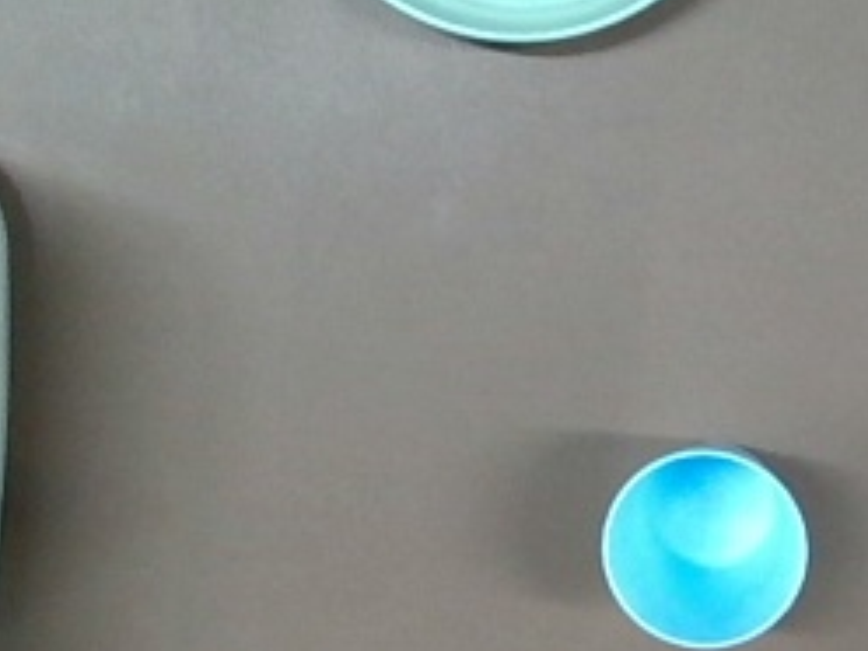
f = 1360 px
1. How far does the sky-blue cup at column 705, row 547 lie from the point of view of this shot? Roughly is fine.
Close to 59 cm.
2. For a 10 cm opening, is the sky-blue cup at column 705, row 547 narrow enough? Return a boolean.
true
